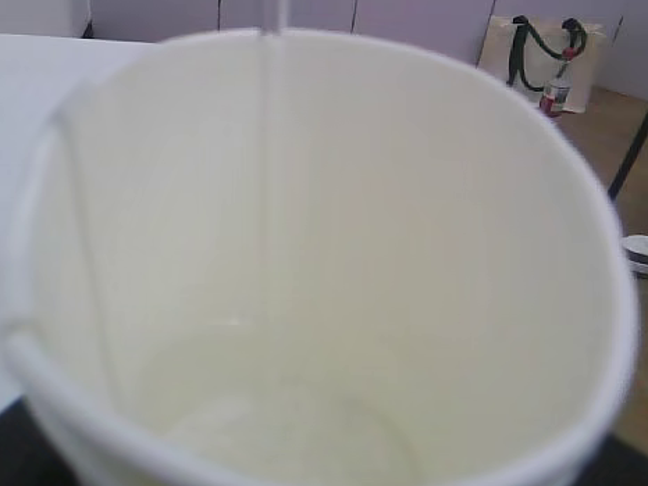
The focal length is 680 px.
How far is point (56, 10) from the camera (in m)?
1.392
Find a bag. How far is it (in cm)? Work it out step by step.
Pixel: (515, 36)
Edges: (484, 40), (594, 71)
Size in the image = sqrt((594 - 484)^2 + (71 - 40)^2) = 114 px
True size ≈ 31.9 cm
Depth = focal length * true size / size in the image = 680 * 31.9 / 114 = 190.3 cm
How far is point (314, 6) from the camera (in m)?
1.676
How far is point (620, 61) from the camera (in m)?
1.859
